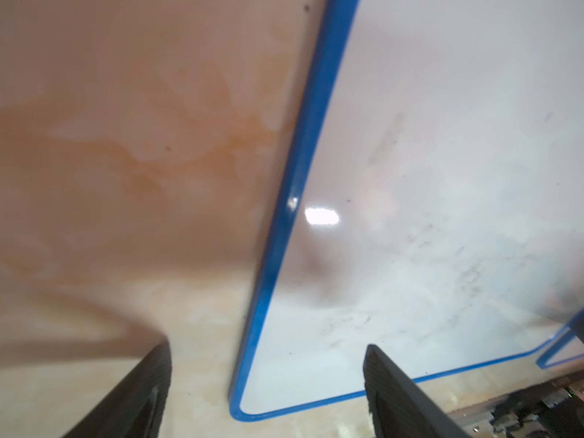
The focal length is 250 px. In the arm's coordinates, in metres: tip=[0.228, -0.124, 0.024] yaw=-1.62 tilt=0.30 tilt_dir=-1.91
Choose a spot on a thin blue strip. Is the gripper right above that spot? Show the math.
Thin blue strip: at (337, 20)
Spot straight below the gripper: (261, 329)
Offset right in the image ≈ 0.019 m
Offset up in the image ≈ 0.099 m
Image right, in the arm's axes = (cos(yaw), sin(yaw)) = (cos(-1.62), sin(-1.62)) = (-0.049, -0.999)
Image up, in the arm's axes = (-sin(yaw), cos(yaw)) = (0.999, -0.049)
Move = offset right * image right + offset up * image up = 0.019 * (-0.049, -0.999) + 0.099 * (0.999, -0.049) = (0.098, -0.024) m
New position = tip + move = (0.228, -0.124) + (0.098, -0.024) = (0.326, -0.148) m
Distance to move = sqrt(0.098^2 + (-0.024)^2) = 0.101 m
Lined up (within 0.02 m)? 0.101 >= 0.02, so no
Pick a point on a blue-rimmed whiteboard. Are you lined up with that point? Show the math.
Blue-rimmed whiteboard: at (447, 239)
Spot straight below the gripper: (261, 329)
Offset right in the image ≈ 0.085 m
Offset up in the image ≈ 0.027 m
Image right, in the arm's axes = (cos(yaw), sin(yaw)) = (cos(-1.62), sin(-1.62)) = (-0.049, -0.999)
Image up, in the arm's axes = (-sin(yaw), cos(yaw)) = (0.999, -0.049)
Move = offset right * image right + offset up * image up = 0.085 * (-0.049, -0.999) + 0.027 * (0.999, -0.049) = (0.023, -0.086) m
New position = tip + move = (0.228, -0.124) + (0.023, -0.086) = (0.251, -0.210) m
Distance to move = sqrt(0.023^2 + (-0.086)^2) = 0.089 m
Lined up (within 0.02 m)? 0.089 >= 0.02, so no
